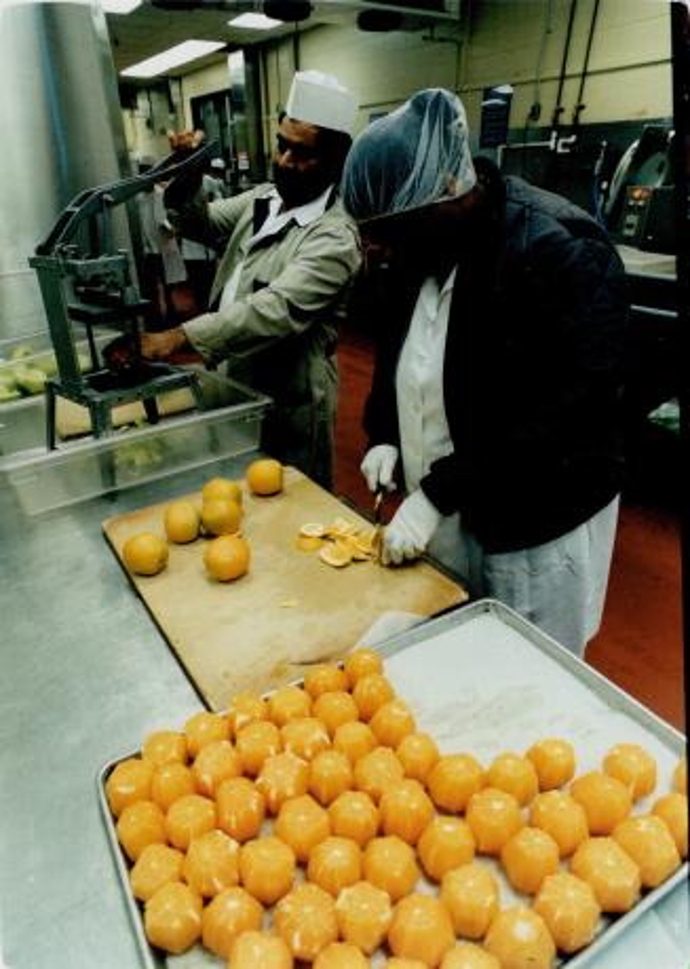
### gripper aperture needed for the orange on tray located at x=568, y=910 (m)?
0.08

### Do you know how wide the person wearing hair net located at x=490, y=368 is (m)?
0.46

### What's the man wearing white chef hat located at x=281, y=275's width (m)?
0.47

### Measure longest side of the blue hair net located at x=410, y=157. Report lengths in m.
0.23

